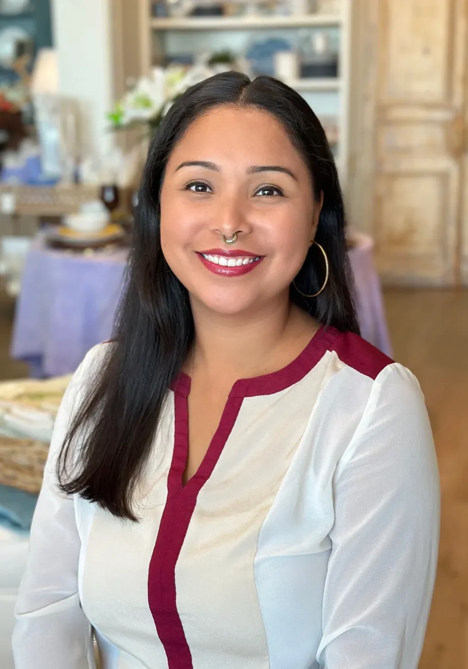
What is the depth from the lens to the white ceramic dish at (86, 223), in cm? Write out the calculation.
Edge pixels: (64, 224), (108, 224)
True span parallel to the image plane ≈ 17.3 cm
Apparent span = 108 - 64 = 44 px
Focal length ≈ 870 px
Depth = focal length × true span / apparent span = 870 × 17.3 / 44 = 342.1 cm
